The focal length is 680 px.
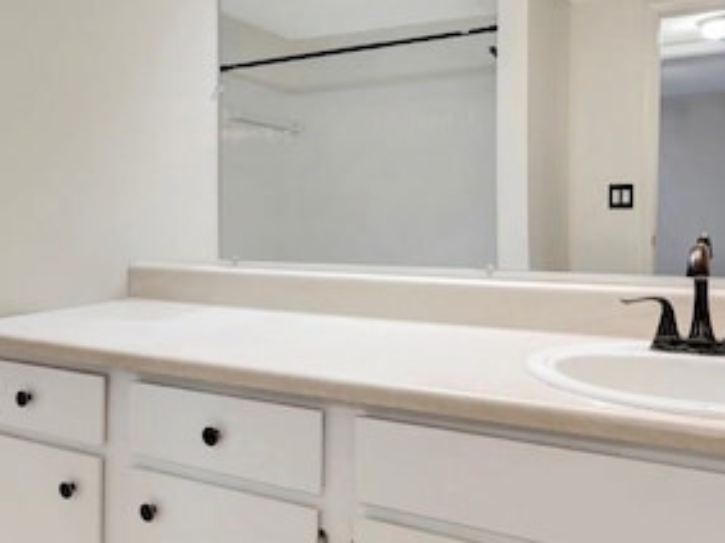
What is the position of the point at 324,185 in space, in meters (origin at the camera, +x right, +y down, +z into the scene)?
(-0.10, -0.22, 1.73)

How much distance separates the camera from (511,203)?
1.53 metres

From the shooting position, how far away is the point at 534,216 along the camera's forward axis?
1516mm

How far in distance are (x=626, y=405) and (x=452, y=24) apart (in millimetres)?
1012

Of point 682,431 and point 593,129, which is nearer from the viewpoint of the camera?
point 682,431

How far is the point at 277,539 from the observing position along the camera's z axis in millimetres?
1112

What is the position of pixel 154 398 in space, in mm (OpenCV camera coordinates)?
(-377, 225, 1214)

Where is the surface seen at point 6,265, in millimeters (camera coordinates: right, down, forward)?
(-1180, -24, 2159)

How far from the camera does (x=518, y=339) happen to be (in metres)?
1.37

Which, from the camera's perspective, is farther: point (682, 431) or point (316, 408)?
point (316, 408)

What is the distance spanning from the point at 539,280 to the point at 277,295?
0.62 m

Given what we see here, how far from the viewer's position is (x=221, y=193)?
1823 mm

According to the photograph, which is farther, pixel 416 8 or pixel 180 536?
pixel 416 8

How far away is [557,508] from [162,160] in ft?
4.61

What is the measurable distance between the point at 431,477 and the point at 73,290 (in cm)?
145

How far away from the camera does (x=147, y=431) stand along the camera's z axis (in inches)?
48.2

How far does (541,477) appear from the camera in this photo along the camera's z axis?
0.92 meters

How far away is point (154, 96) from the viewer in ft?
6.15

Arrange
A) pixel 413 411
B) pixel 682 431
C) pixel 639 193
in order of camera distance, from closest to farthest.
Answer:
pixel 682 431 → pixel 413 411 → pixel 639 193

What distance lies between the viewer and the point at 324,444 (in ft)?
3.56

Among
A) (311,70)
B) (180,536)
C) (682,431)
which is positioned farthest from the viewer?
(311,70)

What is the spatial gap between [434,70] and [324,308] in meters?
0.62

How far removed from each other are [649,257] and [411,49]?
0.71 meters
